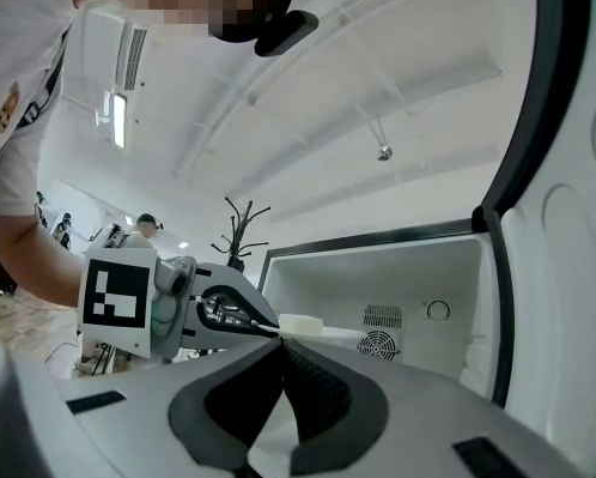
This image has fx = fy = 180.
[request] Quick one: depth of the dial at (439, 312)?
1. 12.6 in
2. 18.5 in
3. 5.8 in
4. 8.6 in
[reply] 1.
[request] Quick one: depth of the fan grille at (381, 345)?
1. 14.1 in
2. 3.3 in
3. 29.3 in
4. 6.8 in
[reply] 1.
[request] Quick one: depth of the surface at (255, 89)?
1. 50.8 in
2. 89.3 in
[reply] 2.
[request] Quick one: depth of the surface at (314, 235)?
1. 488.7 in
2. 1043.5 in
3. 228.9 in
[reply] 3.
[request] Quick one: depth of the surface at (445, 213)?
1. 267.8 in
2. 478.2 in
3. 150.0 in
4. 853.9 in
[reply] 3.
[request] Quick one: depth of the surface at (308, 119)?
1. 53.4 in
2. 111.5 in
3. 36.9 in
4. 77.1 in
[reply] 2.
